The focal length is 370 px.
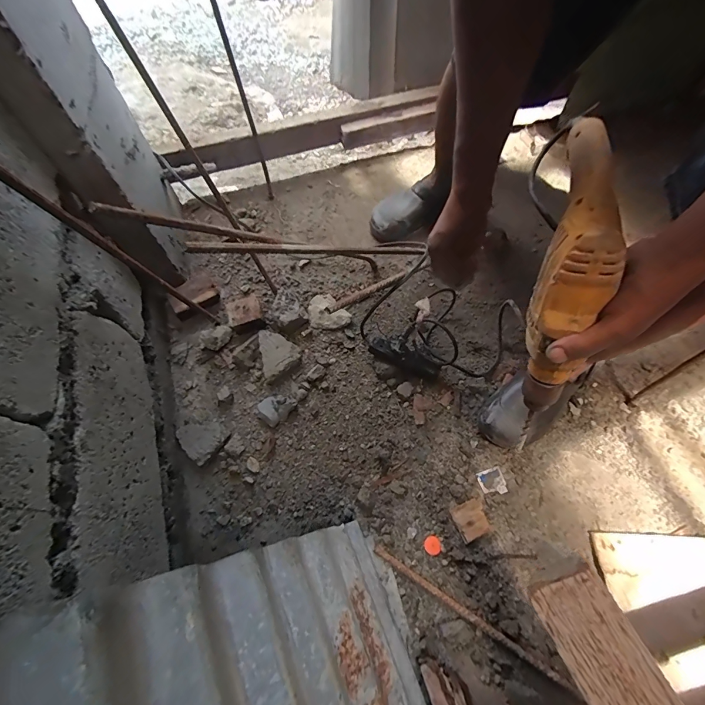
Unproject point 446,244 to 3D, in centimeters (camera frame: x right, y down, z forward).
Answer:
(12.1, -13.9, 47.4)

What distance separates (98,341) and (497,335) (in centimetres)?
72.2

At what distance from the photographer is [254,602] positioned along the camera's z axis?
0.277 m

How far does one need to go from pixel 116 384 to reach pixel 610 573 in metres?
0.805

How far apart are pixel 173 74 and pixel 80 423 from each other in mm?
2470

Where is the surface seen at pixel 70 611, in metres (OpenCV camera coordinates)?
(-0.119, 0.110, 0.156)

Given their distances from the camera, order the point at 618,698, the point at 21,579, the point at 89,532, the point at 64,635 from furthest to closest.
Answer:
the point at 89,532, the point at 21,579, the point at 618,698, the point at 64,635

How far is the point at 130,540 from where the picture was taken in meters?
0.457

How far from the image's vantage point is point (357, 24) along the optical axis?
3.392 feet

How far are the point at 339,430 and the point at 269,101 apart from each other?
2.311m

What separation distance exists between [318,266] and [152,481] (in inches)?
22.54

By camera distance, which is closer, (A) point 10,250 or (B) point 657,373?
(A) point 10,250

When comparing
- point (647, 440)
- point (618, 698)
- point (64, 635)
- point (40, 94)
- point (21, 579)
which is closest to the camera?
point (64, 635)

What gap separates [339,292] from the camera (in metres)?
0.853

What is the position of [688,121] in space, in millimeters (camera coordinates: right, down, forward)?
(1050, -723, 1153)

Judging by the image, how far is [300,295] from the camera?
0.848 m

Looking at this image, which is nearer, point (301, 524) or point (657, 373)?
point (301, 524)

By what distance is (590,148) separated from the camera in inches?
14.30

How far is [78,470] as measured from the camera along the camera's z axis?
0.403m

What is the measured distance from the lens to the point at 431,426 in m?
0.707

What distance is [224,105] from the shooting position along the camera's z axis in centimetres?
200.2

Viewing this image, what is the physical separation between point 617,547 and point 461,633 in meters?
0.295
